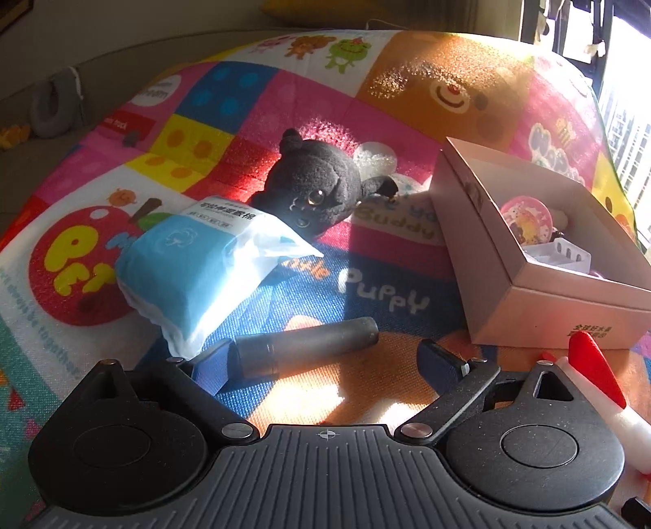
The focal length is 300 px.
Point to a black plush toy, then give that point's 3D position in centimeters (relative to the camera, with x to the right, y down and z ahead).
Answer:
(315, 195), at (-0.7, -4.8, 19.6)

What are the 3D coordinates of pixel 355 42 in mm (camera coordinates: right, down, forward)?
(36, -278, 299)

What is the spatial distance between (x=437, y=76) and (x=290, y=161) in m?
0.238

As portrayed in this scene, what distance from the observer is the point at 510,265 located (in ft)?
0.464

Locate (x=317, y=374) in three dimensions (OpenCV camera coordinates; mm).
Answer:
(-5, 56, 154)

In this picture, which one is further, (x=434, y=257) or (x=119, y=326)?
(x=434, y=257)

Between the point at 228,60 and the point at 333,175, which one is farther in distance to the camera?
the point at 228,60

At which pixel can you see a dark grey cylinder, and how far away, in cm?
(309, 344), 14.8 cm

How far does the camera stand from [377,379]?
0.504 feet

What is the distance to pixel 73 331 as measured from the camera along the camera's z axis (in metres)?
0.139

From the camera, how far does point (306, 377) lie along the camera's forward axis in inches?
5.98

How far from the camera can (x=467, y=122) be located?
0.986 ft

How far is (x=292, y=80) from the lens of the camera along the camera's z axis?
0.298 metres

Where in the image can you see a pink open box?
(541,261)

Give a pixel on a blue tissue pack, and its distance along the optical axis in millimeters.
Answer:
(195, 265), 144 millimeters

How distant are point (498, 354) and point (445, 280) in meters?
0.069

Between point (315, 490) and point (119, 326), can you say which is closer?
point (315, 490)

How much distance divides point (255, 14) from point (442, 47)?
2.498ft

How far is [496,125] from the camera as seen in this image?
30.0 centimetres

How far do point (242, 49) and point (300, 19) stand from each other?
558mm

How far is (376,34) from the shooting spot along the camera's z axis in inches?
12.03
